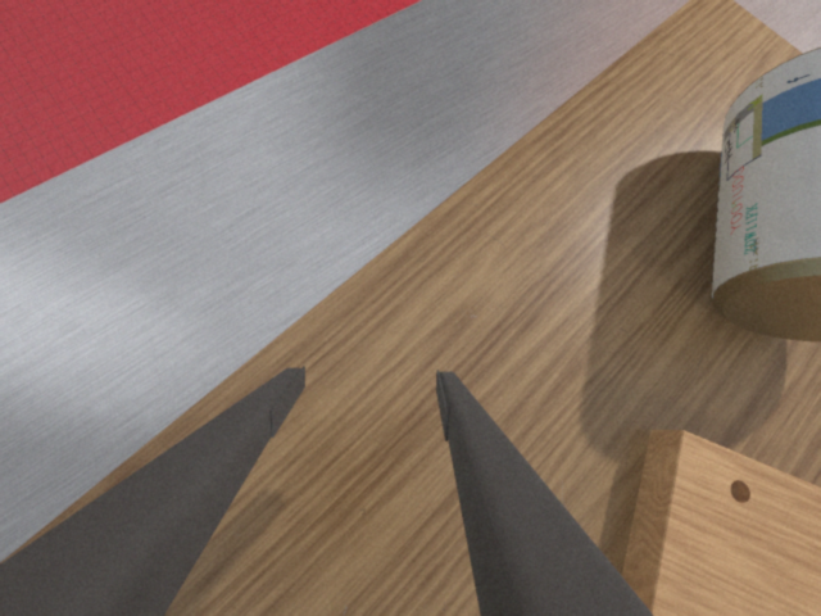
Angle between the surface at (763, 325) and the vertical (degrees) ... 0
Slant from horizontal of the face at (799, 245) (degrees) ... 59
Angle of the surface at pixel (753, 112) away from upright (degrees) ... 6
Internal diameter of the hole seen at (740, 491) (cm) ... 0.8
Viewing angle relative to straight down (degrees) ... 18
